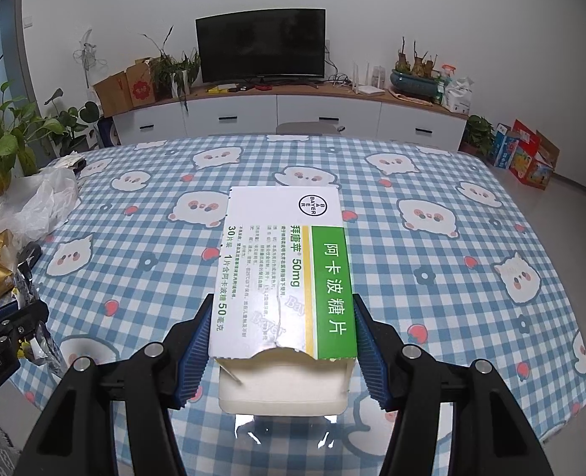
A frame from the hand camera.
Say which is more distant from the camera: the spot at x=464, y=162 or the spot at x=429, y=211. spot at x=464, y=162
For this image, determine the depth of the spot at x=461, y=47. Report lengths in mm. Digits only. 1030
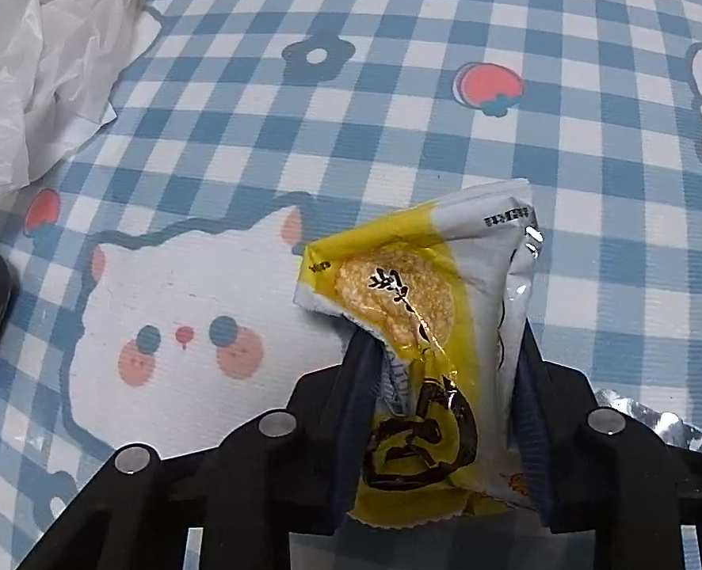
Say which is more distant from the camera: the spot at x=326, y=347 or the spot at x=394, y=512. spot at x=326, y=347
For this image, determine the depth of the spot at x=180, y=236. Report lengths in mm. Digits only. 159
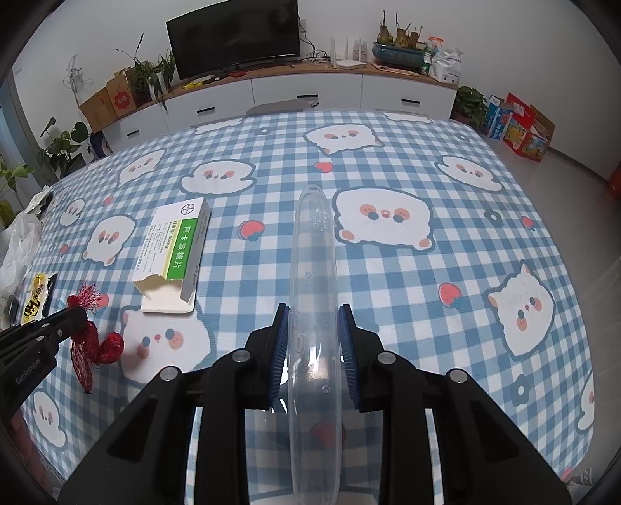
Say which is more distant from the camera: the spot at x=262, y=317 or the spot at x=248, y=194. spot at x=248, y=194
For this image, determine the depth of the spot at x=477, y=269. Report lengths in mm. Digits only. 190
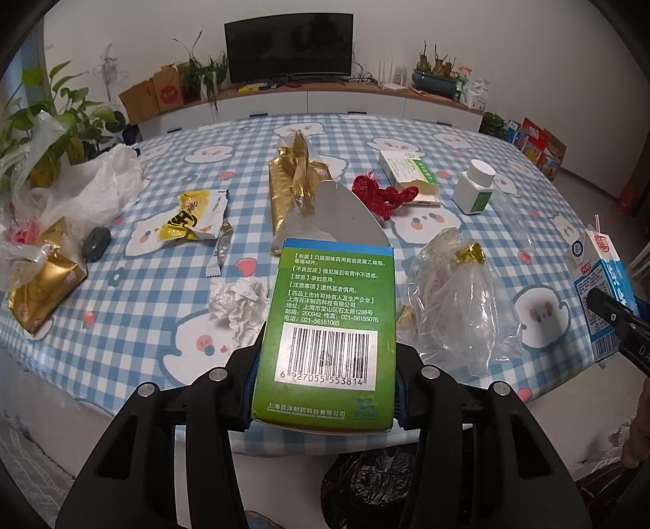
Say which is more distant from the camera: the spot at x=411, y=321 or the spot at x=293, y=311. spot at x=411, y=321
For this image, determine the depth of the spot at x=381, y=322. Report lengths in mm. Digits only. 86
